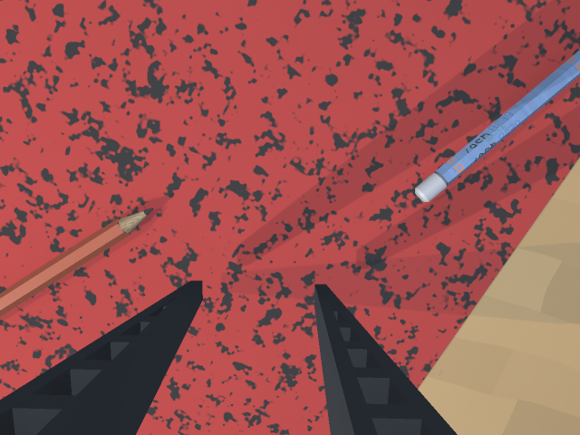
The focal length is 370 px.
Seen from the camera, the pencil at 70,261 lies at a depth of 137mm.
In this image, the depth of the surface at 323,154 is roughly 137mm.
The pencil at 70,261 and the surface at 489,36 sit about 170mm from each other.
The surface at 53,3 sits 128mm from the camera.
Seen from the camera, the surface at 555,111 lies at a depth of 134mm.
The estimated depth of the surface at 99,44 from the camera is 130mm.
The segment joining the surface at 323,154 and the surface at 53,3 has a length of 107mm.
